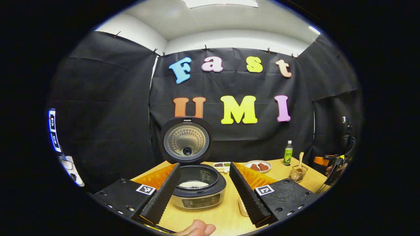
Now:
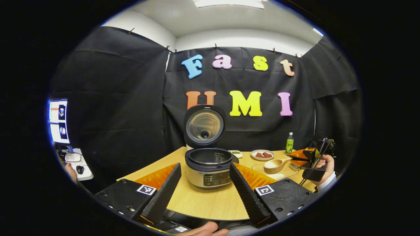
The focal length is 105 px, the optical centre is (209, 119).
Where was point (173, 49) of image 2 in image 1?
[161, 53]
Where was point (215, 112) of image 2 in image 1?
[198, 126]
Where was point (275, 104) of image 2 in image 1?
[271, 109]
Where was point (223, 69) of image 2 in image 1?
[214, 72]
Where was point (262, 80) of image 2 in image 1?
[256, 83]
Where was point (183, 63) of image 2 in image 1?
[170, 67]
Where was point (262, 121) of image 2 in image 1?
[258, 128]
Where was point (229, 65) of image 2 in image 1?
[220, 68]
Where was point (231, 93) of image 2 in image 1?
[222, 98]
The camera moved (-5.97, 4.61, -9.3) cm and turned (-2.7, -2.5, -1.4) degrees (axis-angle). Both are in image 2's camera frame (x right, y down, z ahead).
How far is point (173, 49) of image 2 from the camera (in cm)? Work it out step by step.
In image 1: (161, 53)
Lens distortion: too large to triangulate
Estimated depth ≈ 110.8 cm
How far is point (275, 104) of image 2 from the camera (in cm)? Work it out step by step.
In image 1: (271, 109)
Lens distortion: too large to triangulate
Estimated depth ≈ 98.2 cm
